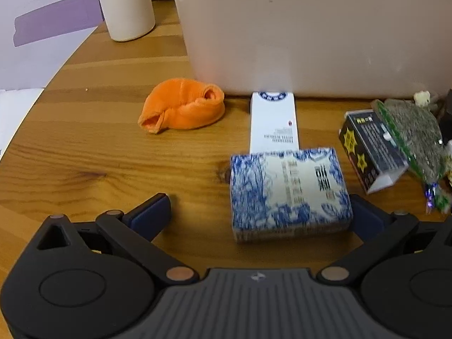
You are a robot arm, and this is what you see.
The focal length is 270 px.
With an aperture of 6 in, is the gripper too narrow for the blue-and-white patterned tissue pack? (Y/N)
N.
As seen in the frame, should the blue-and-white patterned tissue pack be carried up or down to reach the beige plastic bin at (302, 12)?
up
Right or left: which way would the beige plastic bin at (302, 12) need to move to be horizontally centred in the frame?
left
